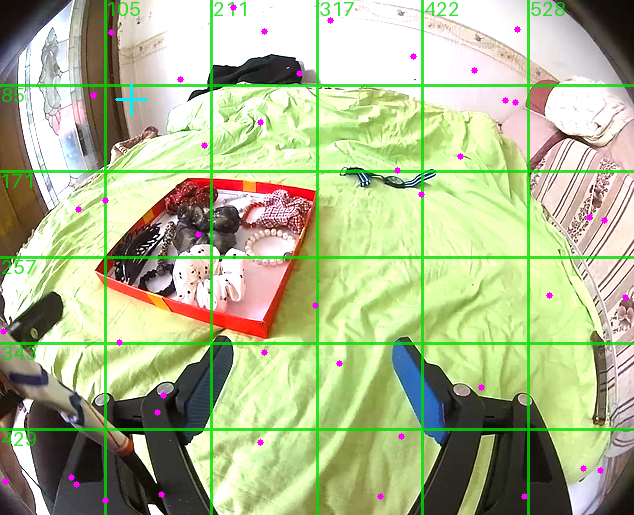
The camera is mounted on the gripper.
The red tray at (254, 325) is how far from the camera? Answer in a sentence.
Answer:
The red tray at (254, 325) is at a depth of 218 mm.
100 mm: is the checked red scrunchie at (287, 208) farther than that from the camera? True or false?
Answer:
True
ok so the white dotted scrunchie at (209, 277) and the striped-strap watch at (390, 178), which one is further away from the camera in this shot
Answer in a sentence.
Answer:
Between the striped-strap watch at (390, 178) and the white dotted scrunchie at (209, 277), the one that lies farther from the camera is the striped-strap watch.
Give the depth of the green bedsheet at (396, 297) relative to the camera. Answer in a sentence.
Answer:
From where the picture was taken, the green bedsheet at (396, 297) is about 275 mm away.
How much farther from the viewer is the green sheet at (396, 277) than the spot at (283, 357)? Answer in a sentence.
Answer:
The difference in camera distance, the green sheet at (396, 277) minus the spot at (283, 357), is 84 mm.
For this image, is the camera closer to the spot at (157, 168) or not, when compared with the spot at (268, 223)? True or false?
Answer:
False
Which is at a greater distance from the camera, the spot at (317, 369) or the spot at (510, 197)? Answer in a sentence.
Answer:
Of the spot at (317, 369) and the spot at (510, 197), the camera is farther from the spot at (510, 197).
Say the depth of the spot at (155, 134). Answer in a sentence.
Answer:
From the look of it, the spot at (155, 134) is 676 mm from the camera.
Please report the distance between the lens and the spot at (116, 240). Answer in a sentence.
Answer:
The distance between the camera and the spot at (116, 240) comes out to 314 mm.
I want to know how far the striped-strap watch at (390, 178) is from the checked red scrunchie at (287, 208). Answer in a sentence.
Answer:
A string stretched from the striped-strap watch at (390, 178) to the checked red scrunchie at (287, 208) would measure 298 mm.
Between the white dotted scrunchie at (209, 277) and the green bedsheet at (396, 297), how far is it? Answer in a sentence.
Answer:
The 3D distance between the green bedsheet at (396, 297) and the white dotted scrunchie at (209, 277) comes to 212 mm.
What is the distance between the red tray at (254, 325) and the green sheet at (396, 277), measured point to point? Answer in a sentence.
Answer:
The real-world distance between the red tray at (254, 325) and the green sheet at (396, 277) is approximately 185 mm.
